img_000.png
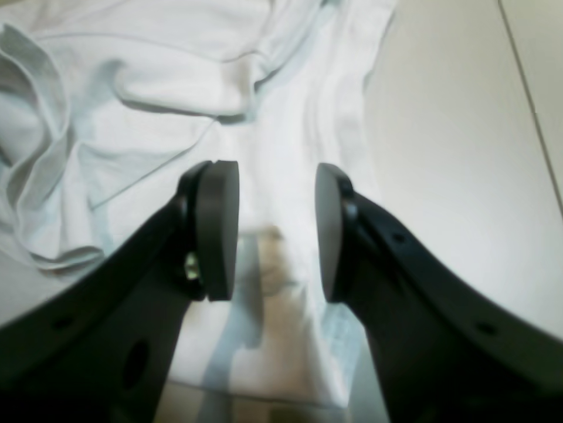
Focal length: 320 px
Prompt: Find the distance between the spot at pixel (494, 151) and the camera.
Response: 185 millimeters

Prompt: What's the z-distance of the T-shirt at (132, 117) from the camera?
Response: 210 millimeters

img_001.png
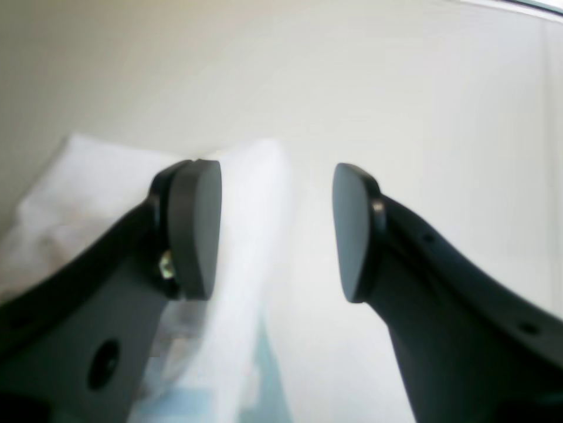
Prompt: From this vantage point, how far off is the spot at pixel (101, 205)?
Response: 275 millimeters

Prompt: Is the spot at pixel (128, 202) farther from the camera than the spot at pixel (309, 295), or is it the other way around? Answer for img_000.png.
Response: the spot at pixel (128, 202)

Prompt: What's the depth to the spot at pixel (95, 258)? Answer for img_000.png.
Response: 180 millimeters

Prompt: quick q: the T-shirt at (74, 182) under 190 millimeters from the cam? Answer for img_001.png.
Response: no

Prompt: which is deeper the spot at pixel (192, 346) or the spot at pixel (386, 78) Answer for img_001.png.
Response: the spot at pixel (386, 78)

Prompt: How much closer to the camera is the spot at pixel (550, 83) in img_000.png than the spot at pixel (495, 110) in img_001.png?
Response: 166 millimeters

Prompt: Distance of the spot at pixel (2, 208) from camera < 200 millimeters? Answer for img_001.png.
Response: no

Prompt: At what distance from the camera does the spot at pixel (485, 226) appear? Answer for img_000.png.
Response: 172 millimeters

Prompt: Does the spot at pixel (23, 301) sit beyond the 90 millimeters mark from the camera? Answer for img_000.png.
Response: yes

